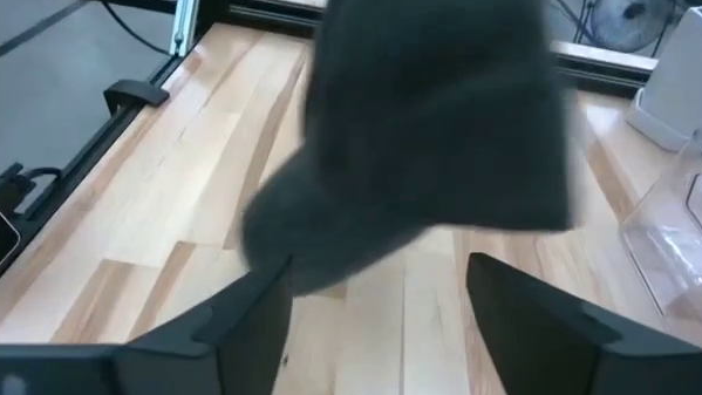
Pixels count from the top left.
1. What's the spatial distance between the hat at (438, 127) and pixel (688, 242) (cm)?
31.6
2. For the hat at (438, 127) and pixel (50, 191), whose distance to the camera is larger?
pixel (50, 191)
3. Distance between pixel (120, 277) and pixel (669, 195) please
Give it in cm.
43.2
4. How far do you reckon pixel (26, 201) is from pixel (513, 152) (cm)?
33.9
